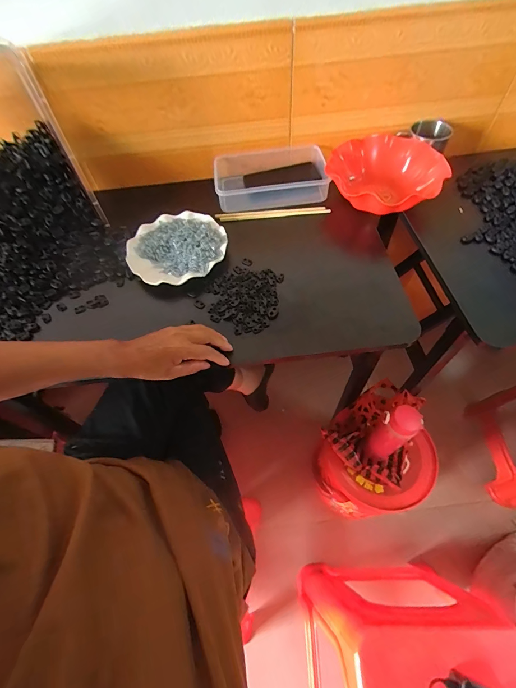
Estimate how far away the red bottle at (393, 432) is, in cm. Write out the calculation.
Edge pixels: (365, 455), (417, 409)
Real size ≈ 15.1 cm
Size in pixels = √((417 − 365)² + (455 − 409)²) = 69 px
Focal length ≈ 320 px
Distance = focal length × real size ÷ size in pixels = 320 × 15.1 ÷ 69 = 70.0 cm
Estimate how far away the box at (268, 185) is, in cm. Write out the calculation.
Edge pixels: (215, 190), (330, 178)
Real size ≈ 25.1 cm
Size in pixels = √((330 − 215)² + (190 − 178)²) = 116 px
Distance = focal length × real size ÷ size in pixels = 320 × 25.1 ÷ 116 = 69.2 cm
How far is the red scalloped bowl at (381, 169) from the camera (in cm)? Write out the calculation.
Edge pixels: (332, 181), (447, 160)
Real size ≈ 23.9 cm
Size in pixels = √((447 − 332)² + (181 − 160)²) = 117 px
Distance = focal length × real size ÷ size in pixels = 320 × 23.9 ÷ 117 = 65.4 cm
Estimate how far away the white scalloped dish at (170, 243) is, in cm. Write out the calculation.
Edge pixels: (125, 248), (227, 248)
Real size ≈ 19.1 cm
Size in pixels = 227 − 125 = 102 px
Distance = focal length × real size ÷ size in pixels = 320 × 19.1 ÷ 102 = 59.9 cm
